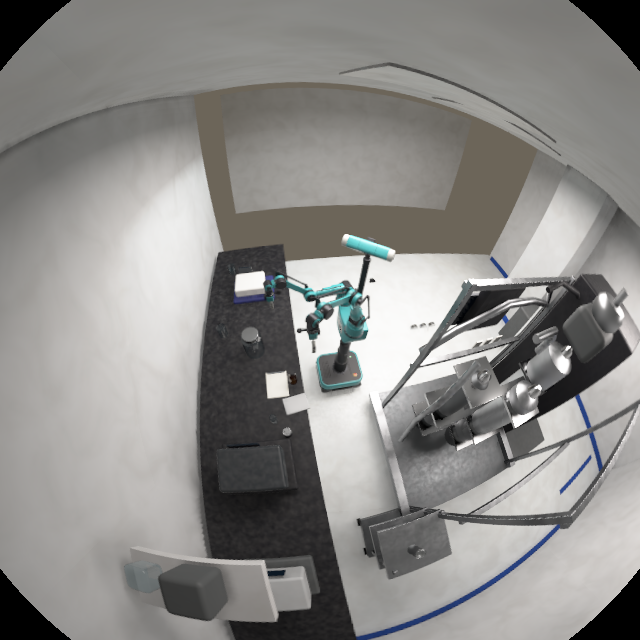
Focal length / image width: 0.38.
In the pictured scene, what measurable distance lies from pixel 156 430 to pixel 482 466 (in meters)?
3.589

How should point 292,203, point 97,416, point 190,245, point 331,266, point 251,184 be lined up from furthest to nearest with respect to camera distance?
point 292,203 > point 251,184 > point 331,266 > point 190,245 > point 97,416

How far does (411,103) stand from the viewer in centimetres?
405.3

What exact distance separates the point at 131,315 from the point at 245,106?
5330 mm

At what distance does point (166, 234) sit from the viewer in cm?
177.0

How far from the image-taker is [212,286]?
9.682 ft

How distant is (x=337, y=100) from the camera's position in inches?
156.19

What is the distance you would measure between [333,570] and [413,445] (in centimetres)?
176.5

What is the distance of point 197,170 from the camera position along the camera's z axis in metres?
2.499

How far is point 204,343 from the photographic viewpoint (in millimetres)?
2428

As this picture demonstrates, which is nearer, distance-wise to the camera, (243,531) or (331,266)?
(243,531)

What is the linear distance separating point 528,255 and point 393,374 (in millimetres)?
3302

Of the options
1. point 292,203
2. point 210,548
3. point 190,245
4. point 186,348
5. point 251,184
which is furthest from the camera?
point 292,203

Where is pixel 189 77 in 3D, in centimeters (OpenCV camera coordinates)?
(-71.5, -132.8, 71.6)

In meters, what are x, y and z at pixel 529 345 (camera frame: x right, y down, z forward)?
(2.484, 0.302, 2.137)

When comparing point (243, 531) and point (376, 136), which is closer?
point (243, 531)

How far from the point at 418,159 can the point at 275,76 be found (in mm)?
5603

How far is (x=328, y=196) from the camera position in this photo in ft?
19.928

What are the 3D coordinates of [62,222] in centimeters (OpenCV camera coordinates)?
(-114.8, -43.5, 58.3)

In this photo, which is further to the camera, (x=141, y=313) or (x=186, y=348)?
(x=186, y=348)

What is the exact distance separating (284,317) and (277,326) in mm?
141

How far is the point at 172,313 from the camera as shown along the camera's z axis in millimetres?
1860

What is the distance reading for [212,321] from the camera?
8.566 ft
